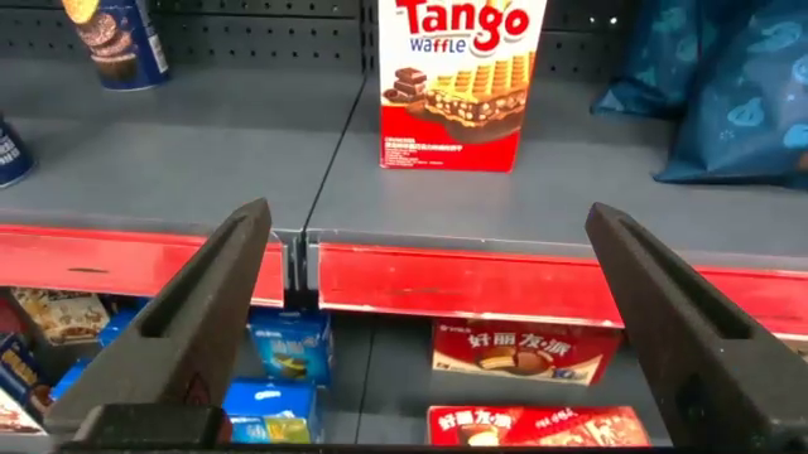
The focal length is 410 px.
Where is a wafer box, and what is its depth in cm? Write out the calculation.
Position in the image: (461, 82)
Edge pixels: (379, 86), (529, 86)
Span in pixels = 529 − 379 = 150 px
True span ≈ 10.8 cm
Depth = focal length × true span / span in pixels = 410 × 10.8 / 150 = 29.5 cm
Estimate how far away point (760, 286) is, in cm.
25.2
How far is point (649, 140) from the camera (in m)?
0.381
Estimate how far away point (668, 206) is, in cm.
29.4
